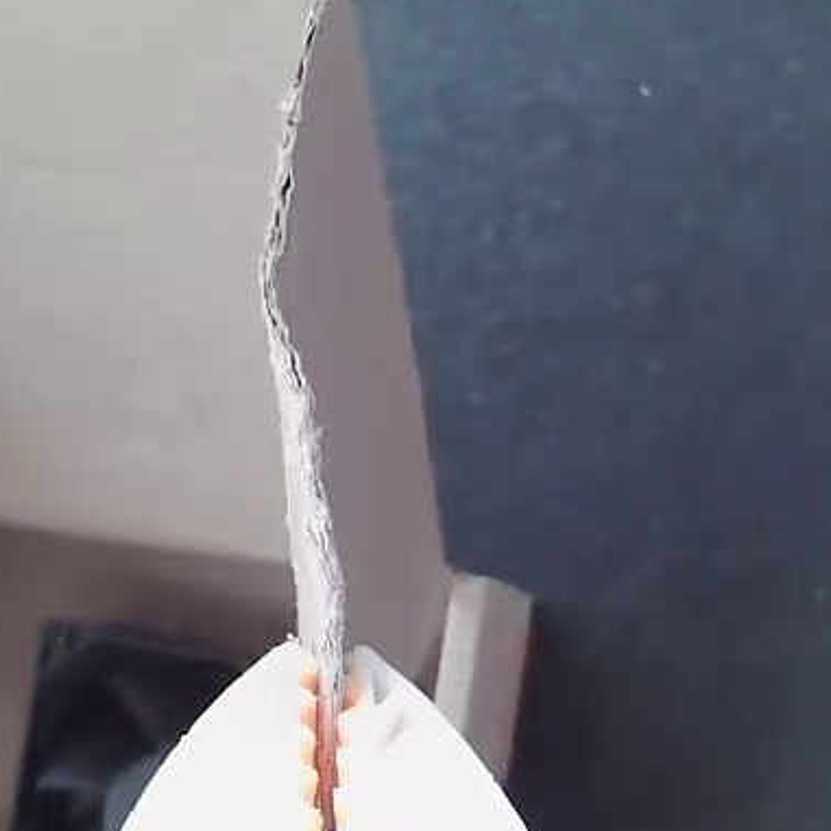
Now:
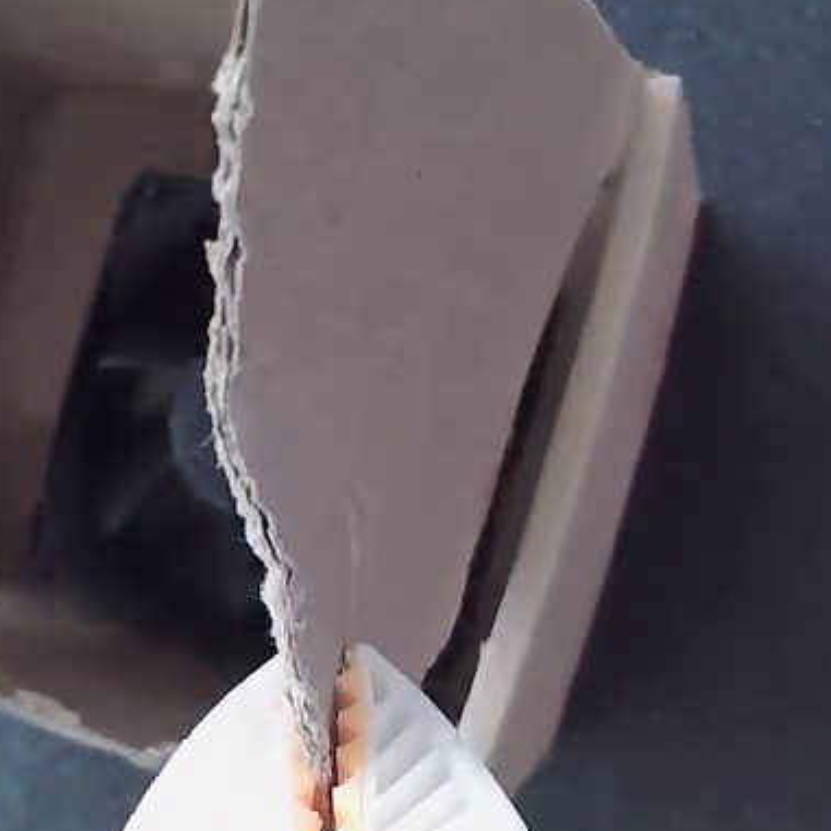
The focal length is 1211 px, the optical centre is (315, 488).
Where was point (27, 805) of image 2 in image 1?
out of view
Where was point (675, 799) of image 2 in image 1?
out of view
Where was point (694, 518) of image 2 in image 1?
out of view
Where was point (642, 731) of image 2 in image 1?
out of view
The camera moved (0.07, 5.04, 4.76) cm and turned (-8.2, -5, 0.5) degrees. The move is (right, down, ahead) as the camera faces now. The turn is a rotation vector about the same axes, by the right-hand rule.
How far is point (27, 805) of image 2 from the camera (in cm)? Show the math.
Same point in image 1: out of view, so can't triangulate
Depth ≈ 30.6 cm
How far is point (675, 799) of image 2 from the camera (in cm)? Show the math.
Same point in image 1: out of view, so can't triangulate
Depth ≈ 24.3 cm
